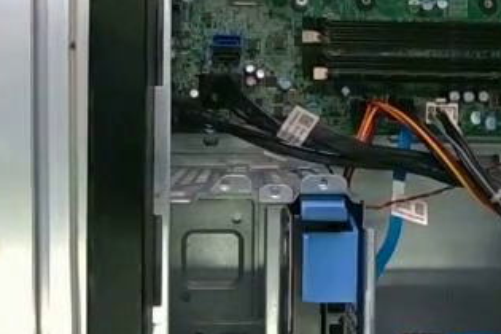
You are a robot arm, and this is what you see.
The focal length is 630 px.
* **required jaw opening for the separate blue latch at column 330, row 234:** 2.1 centimetres
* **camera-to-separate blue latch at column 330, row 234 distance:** 23.4 centimetres
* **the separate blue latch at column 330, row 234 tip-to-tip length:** 4.0 centimetres
